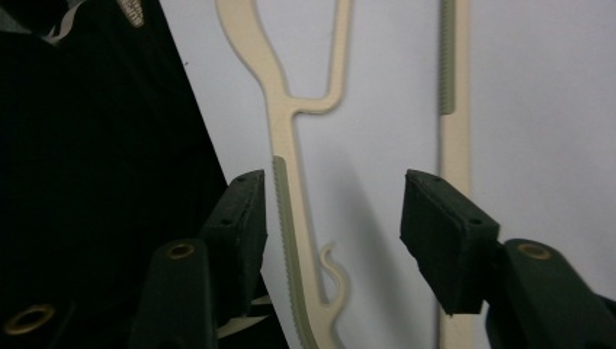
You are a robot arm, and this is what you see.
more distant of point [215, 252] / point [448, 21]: point [448, 21]
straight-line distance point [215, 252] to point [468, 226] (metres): 0.057
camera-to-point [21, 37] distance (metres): 0.246
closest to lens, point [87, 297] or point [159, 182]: point [87, 297]
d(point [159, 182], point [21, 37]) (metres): 0.162
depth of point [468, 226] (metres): 0.070
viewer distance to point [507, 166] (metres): 0.139
